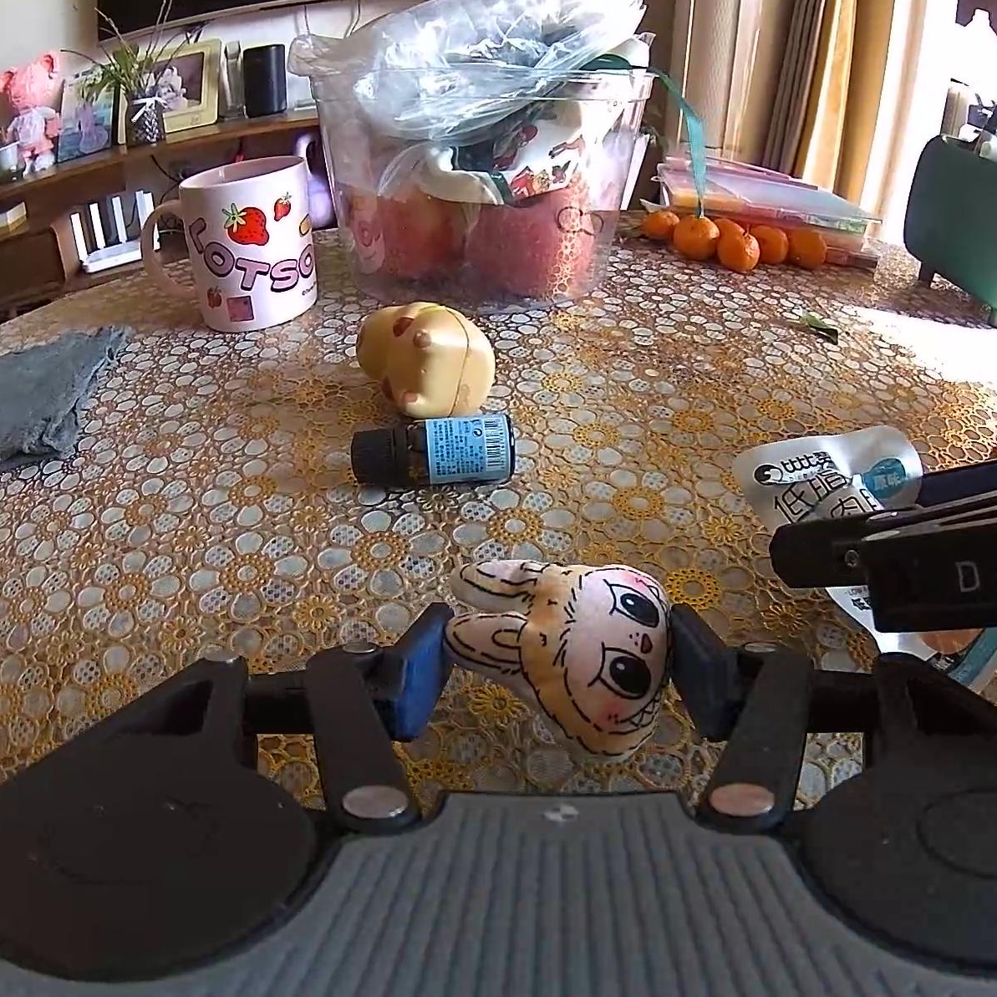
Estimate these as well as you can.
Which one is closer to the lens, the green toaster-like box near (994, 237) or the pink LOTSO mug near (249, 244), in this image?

the pink LOTSO mug

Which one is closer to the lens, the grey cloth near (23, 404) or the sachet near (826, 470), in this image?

the sachet

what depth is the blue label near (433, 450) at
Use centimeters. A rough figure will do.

approx. 22 cm

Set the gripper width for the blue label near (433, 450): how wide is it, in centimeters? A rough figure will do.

approx. 3 cm

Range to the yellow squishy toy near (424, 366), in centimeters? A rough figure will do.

approx. 24 cm

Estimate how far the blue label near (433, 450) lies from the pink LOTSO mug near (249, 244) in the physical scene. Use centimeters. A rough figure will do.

approx. 19 cm

